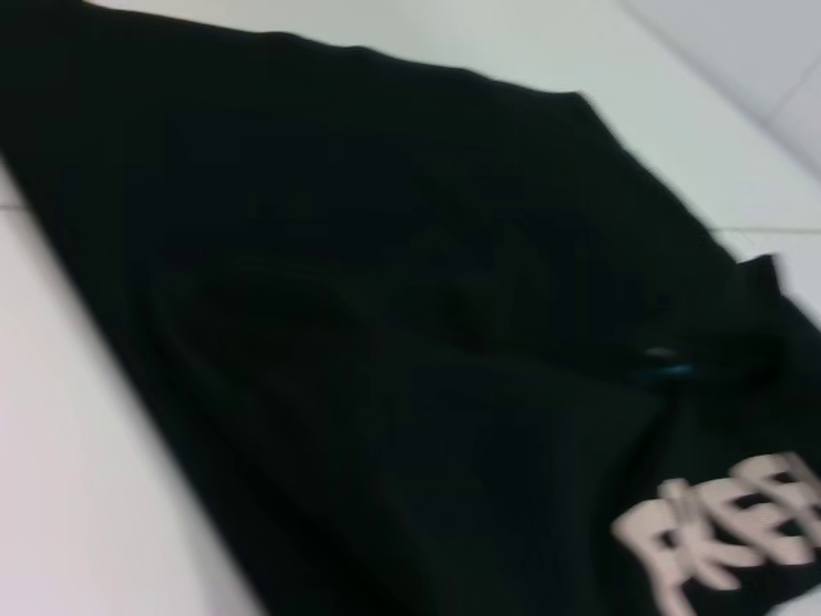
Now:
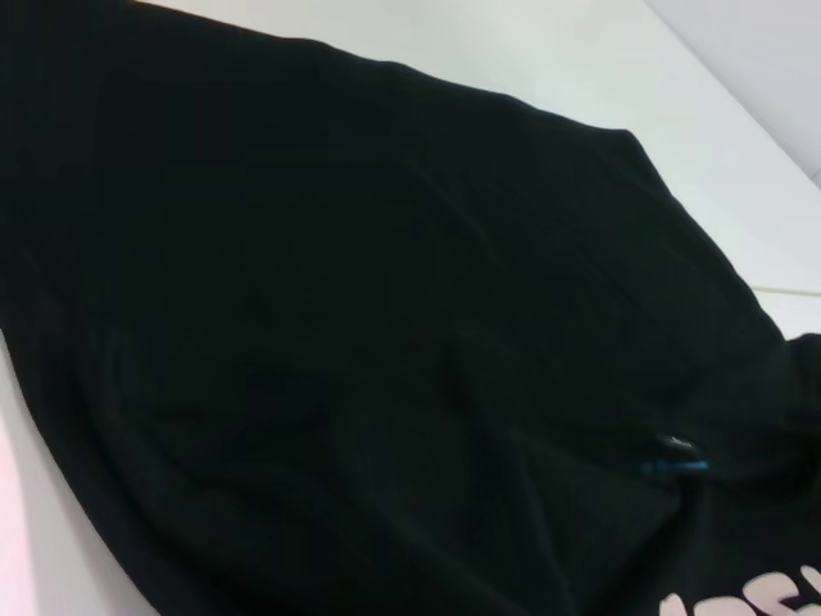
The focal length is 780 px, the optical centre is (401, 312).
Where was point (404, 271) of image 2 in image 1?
[395, 228]
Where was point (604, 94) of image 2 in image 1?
[555, 61]
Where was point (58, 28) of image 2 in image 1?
[62, 39]
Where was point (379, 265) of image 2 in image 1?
[372, 224]
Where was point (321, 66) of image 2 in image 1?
[295, 55]
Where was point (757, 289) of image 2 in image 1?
[710, 225]
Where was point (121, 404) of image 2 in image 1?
[176, 348]
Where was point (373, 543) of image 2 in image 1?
[400, 446]
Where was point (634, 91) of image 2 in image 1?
[582, 57]
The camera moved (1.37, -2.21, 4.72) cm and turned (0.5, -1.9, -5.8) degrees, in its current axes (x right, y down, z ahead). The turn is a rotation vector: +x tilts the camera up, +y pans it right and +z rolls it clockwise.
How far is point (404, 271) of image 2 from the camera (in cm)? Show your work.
In image 1: (395, 228)
Lens distortion: small
Without the rotation = (395, 228) rotated by (-0.5, 1.9, 5.8) degrees = (429, 236)
Shift in y = 236 - 271 = -35 px
Pixels from centre = 236 - 312 = -76 px
Depth = (focal length * move down - pixels from centre * move ahead) / shift = (780 * (-2.21) - (-76) * 4.72) / (-35) = (-1723.8 - (-358.72)) / (-35) = -1365.08 / (-35) = 39.0 cm
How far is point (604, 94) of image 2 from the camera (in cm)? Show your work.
In image 1: (555, 61)
Lens distortion: small
Without the rotation = (555, 61) rotated by (-0.5, 1.9, 5.8) degrees = (606, 85)
Shift in y = 85 - 94 = -9 px, too small to triangulate
Depth by eye: about 72.9 cm
